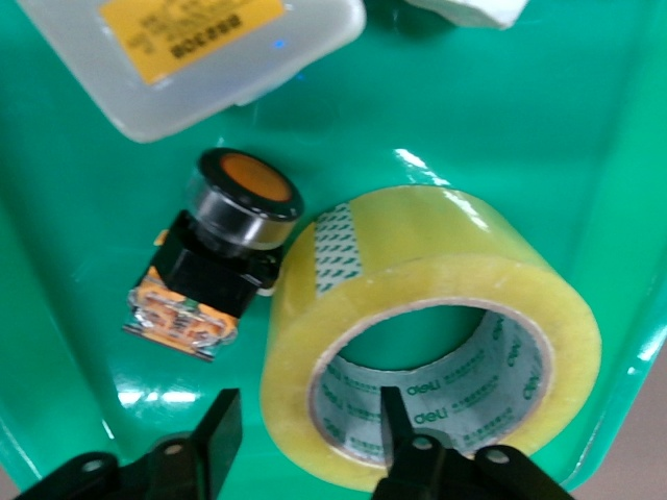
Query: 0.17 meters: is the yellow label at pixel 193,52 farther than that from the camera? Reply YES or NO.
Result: NO
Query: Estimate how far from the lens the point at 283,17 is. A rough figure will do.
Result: Around 0.07 meters
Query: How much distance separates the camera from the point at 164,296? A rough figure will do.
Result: Around 0.13 meters
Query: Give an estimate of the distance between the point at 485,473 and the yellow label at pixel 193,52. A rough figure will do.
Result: Around 0.12 meters
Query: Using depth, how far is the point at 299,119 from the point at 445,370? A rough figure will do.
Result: Around 0.13 meters
